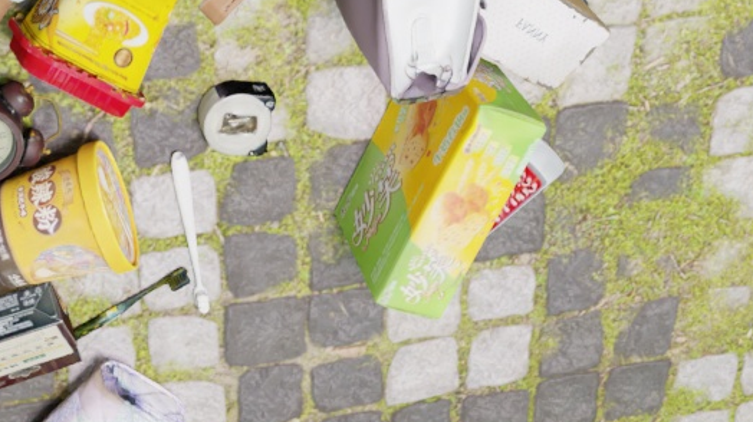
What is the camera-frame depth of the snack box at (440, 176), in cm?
118.6
